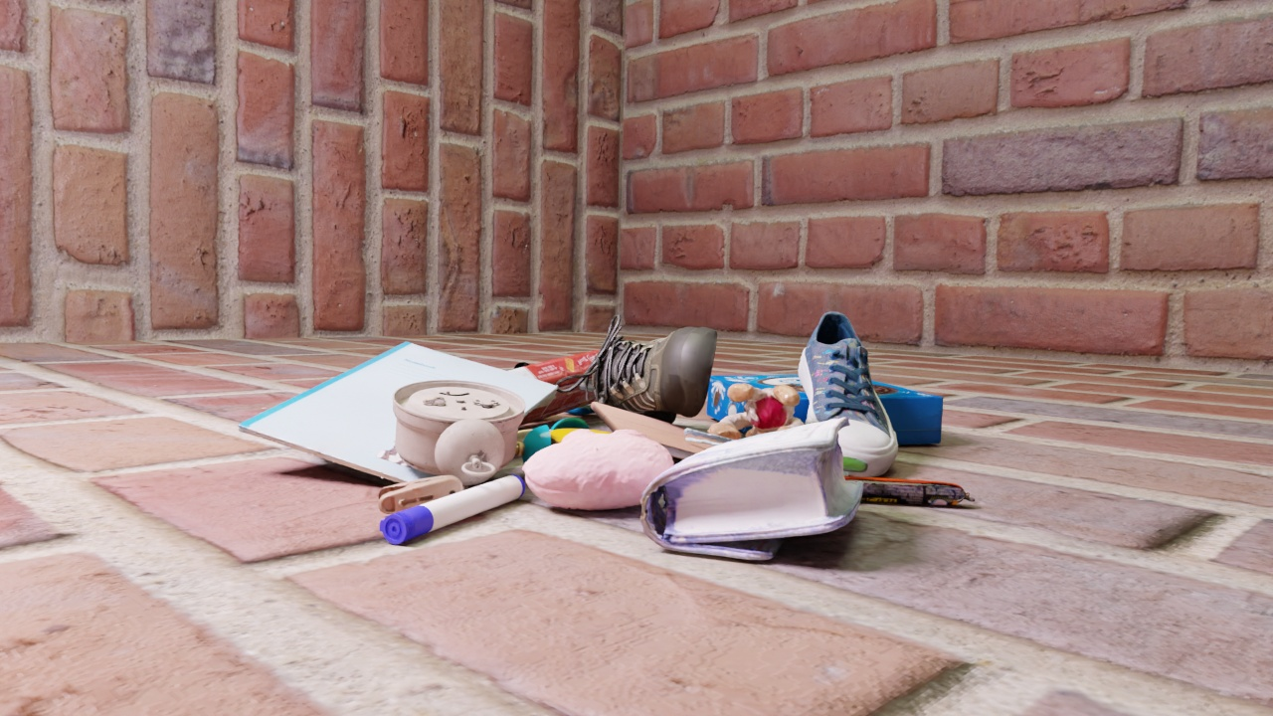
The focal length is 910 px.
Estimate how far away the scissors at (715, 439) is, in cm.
74.8
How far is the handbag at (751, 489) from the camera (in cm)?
61.0
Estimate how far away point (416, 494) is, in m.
0.62
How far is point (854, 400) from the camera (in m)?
0.85
